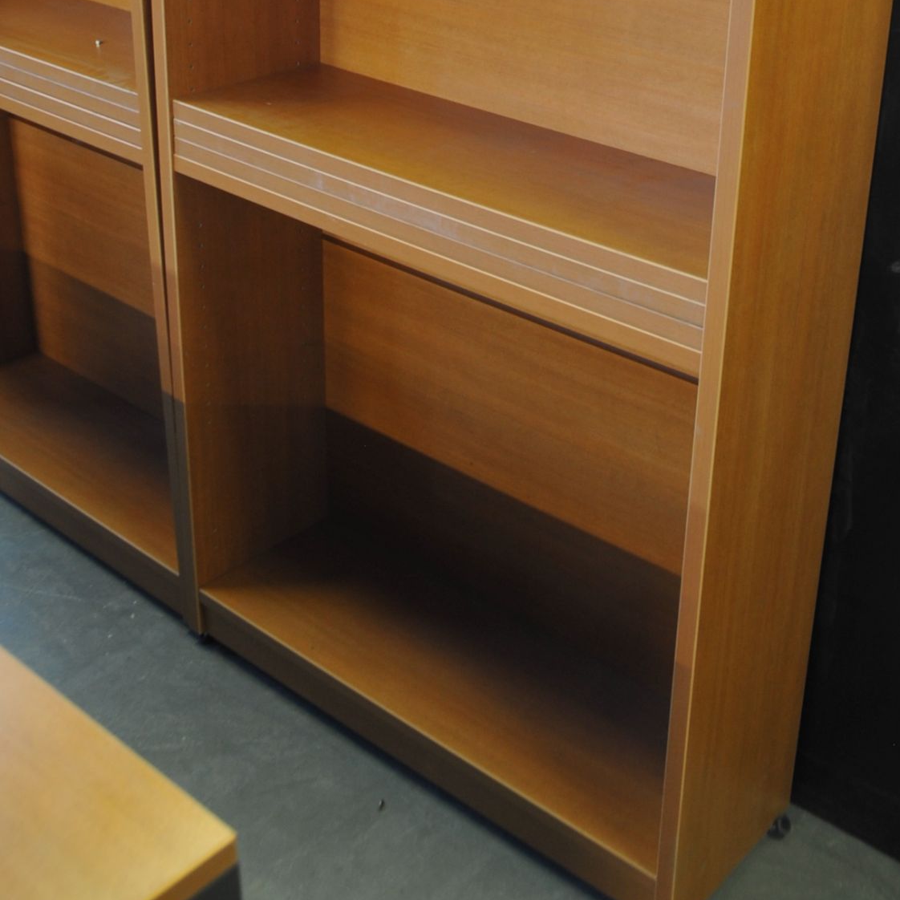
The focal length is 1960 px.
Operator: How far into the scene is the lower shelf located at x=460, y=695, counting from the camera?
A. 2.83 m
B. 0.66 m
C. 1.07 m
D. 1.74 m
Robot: A
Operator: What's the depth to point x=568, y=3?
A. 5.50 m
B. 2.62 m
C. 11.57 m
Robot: B
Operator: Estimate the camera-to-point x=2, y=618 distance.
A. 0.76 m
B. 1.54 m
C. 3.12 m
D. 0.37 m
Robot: C
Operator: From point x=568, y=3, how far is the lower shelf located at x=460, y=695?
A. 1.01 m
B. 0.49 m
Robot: A
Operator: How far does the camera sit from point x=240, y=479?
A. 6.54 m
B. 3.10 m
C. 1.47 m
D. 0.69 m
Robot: B
